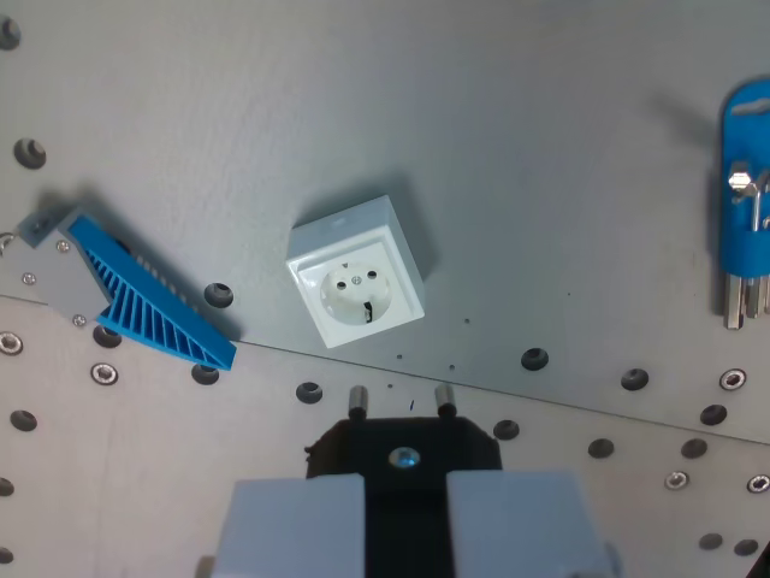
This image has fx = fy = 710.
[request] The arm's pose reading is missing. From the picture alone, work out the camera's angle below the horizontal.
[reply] 63°
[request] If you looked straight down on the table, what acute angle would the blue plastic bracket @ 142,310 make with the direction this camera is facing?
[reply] 44°
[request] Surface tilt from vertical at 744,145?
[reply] 57°
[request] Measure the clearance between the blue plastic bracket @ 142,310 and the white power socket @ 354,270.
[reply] 0.067 m
